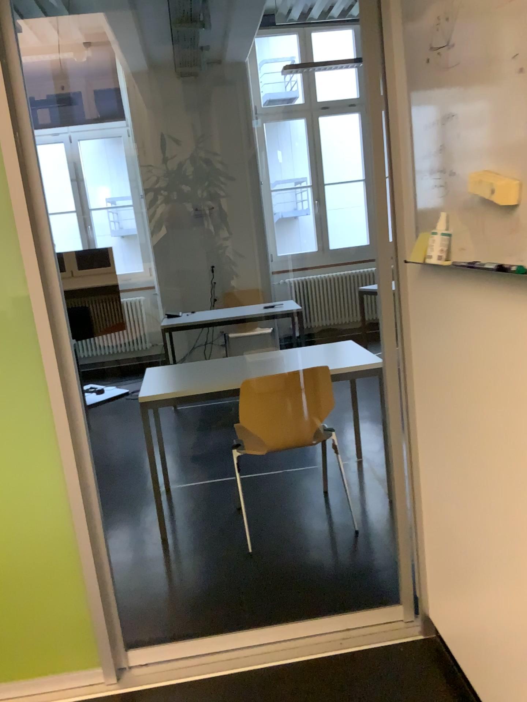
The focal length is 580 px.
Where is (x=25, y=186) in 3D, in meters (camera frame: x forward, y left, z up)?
(1.65, 0.67, 0.44)

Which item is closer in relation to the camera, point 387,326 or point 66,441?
point 66,441

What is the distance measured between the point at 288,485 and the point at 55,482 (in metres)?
1.69

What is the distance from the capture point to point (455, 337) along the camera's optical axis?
1496 mm

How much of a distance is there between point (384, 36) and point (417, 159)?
0.39 meters

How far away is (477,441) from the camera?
1440 mm

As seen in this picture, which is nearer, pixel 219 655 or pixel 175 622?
pixel 219 655

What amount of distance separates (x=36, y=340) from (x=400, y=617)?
1.54 m

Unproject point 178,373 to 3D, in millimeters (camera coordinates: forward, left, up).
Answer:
(2979, 427, -151)

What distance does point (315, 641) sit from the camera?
6.57 feet

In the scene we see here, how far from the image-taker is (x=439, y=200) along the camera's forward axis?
1.43 meters

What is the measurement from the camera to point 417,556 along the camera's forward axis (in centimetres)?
202

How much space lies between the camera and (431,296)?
1.64 metres

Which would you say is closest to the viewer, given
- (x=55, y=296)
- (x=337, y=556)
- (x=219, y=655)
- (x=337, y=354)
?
(x=55, y=296)

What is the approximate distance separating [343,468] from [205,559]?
1.07 m

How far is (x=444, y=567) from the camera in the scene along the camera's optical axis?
1781mm

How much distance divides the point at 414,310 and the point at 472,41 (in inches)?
31.1

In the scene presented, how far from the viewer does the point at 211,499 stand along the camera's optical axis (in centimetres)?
320

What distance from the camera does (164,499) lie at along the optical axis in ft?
10.6

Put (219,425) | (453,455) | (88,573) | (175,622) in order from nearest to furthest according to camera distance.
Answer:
(453,455)
(88,573)
(175,622)
(219,425)

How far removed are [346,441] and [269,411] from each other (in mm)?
1153

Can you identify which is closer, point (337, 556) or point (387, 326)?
point (387, 326)

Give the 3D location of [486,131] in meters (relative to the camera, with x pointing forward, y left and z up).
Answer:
(1.15, -0.44, 0.42)
